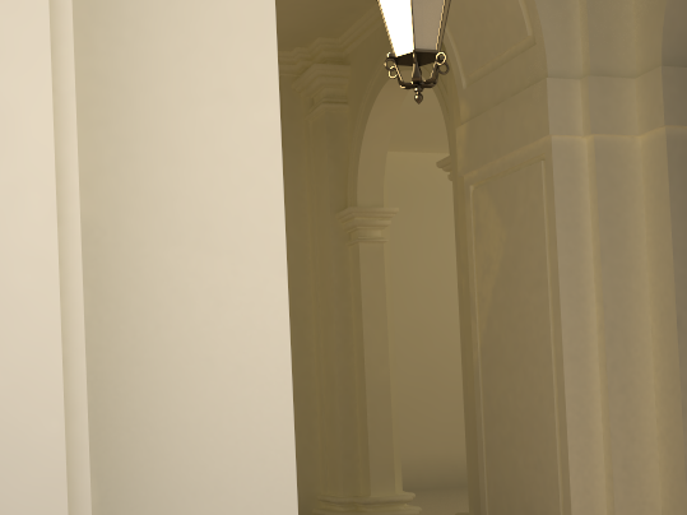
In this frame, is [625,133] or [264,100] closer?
[264,100]

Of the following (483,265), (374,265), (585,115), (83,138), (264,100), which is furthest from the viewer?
(374,265)

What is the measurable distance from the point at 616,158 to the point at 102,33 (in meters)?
6.36

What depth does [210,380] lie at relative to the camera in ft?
8.66

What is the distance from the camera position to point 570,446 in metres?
8.12

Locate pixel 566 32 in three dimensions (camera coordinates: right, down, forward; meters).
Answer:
(1.66, -1.66, 8.59)

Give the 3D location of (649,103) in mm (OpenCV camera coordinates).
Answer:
(2237, -1109, 8419)

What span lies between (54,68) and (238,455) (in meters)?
0.99

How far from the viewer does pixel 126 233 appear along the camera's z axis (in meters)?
2.62

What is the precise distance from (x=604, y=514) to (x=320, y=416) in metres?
7.43

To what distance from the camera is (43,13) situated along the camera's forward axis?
2.23 meters

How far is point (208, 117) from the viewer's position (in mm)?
2735

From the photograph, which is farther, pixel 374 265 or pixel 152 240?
pixel 374 265

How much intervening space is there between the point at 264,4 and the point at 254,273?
0.67 meters

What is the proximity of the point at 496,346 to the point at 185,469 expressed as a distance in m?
6.74

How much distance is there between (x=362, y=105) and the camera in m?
14.6

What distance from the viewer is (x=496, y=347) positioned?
9.13m

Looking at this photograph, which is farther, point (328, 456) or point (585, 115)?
point (328, 456)

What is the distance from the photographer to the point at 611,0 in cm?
866

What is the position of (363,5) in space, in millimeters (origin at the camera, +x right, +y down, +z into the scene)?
(244, -3077, 14176)

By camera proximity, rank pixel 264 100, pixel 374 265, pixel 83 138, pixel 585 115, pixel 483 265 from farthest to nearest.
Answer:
pixel 374 265 > pixel 483 265 > pixel 585 115 > pixel 264 100 > pixel 83 138

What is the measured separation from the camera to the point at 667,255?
8241mm

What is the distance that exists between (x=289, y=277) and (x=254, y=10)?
12733mm
